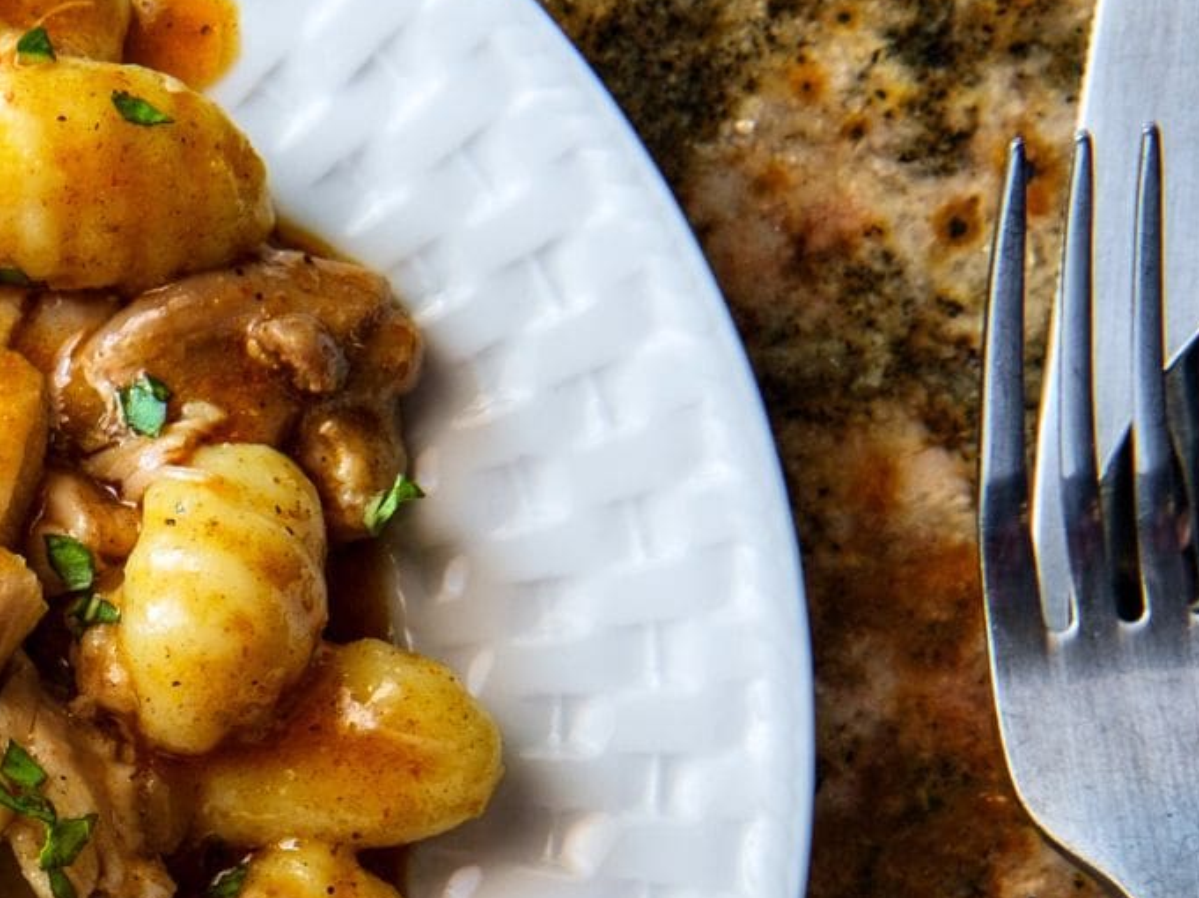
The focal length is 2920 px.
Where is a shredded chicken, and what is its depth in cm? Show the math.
Pixel: (250, 375)
Endpoints: (51, 379), (416, 374)
Apparent size = sqrt((416 - 51)**2 + (379 - 374)**2) = 365 px
True size ~ 3.5 cm
Depth = focal length * true size / apparent size = 2920 * 3.5 / 365 = 28.0 cm
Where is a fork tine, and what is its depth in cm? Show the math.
Pixel: (1007, 426)
Endpoints: (1007, 633), (1018, 141)
Apparent size = sqrt((1018 - 1007)**2 + (633 - 141)**2) = 492 px
True size ~ 4.8 cm
Depth = focal length * true size / apparent size = 2920 * 4.8 / 492 = 28.5 cm
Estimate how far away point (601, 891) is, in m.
0.287
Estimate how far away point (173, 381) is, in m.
0.277
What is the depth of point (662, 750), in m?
0.287
